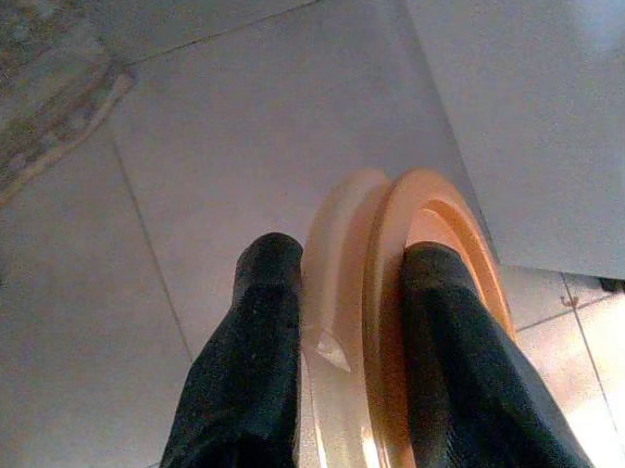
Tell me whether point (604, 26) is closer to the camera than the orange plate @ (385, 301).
No.

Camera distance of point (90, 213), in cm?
~62.7 cm.

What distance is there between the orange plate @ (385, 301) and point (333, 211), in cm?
~2.3 cm.

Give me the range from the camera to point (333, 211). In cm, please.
~9.5 cm.

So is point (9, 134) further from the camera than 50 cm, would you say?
Yes.

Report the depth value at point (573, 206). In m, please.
~0.475 m.

